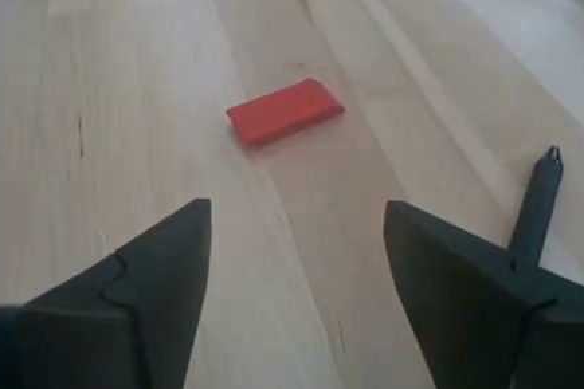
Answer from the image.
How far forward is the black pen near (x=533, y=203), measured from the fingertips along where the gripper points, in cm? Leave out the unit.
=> 5.0
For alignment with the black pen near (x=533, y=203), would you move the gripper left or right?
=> right
